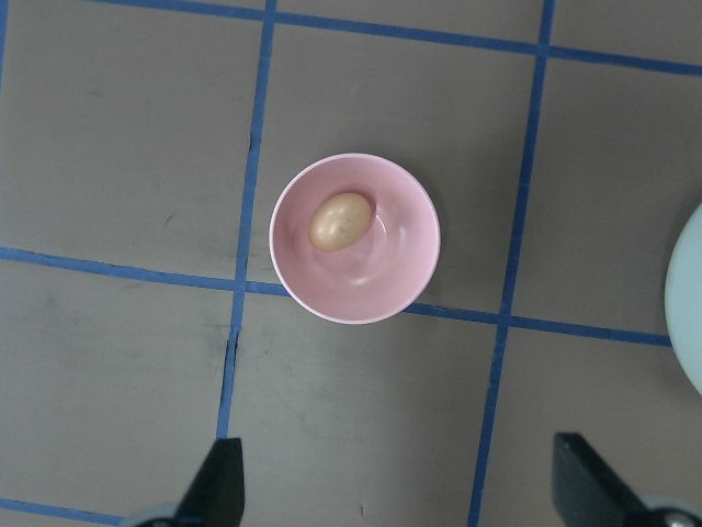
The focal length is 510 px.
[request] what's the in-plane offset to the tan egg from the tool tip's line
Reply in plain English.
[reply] Move 0.9 in left and 2.6 in up.
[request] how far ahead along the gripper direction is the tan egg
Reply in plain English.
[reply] 10.6 in from the fingertips.
